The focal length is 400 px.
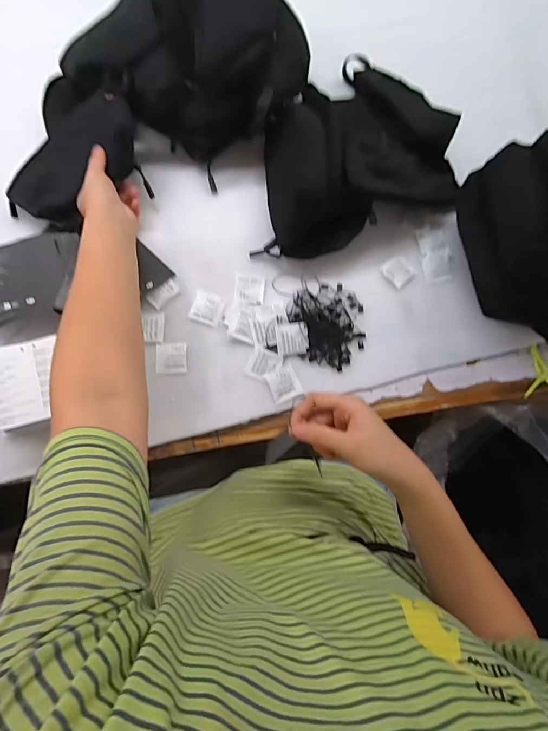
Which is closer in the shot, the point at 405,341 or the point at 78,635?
the point at 78,635

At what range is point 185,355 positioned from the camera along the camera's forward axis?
1.683 feet

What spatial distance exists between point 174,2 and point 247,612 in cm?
62.5

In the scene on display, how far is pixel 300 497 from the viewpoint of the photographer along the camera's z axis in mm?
481

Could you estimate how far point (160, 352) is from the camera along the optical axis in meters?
0.512

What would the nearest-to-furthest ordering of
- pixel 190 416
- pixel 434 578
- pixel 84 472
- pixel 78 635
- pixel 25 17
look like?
pixel 78 635 → pixel 84 472 → pixel 434 578 → pixel 190 416 → pixel 25 17

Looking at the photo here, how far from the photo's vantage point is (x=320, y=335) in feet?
1.706

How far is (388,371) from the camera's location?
1.743 ft

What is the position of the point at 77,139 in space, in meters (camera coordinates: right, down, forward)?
(-0.246, -0.282, 0.500)

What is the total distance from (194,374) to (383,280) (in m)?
0.284

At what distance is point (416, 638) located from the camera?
0.270 metres

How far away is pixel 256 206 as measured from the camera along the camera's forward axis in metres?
0.554

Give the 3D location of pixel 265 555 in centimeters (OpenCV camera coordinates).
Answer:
(-0.8, 17.5, 36.8)

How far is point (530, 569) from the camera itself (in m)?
0.813

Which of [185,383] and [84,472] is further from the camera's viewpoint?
[185,383]

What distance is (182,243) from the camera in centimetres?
54.7

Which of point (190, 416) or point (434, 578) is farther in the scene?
point (190, 416)

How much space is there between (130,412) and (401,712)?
0.261 m

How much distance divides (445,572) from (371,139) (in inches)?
18.98

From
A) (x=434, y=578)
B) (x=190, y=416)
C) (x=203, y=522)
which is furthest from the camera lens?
(x=190, y=416)

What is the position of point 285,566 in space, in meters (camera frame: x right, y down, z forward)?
(0.010, 0.178, 0.355)

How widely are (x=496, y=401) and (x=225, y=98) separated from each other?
1.779 ft

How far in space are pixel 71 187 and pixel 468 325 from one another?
1.773 feet
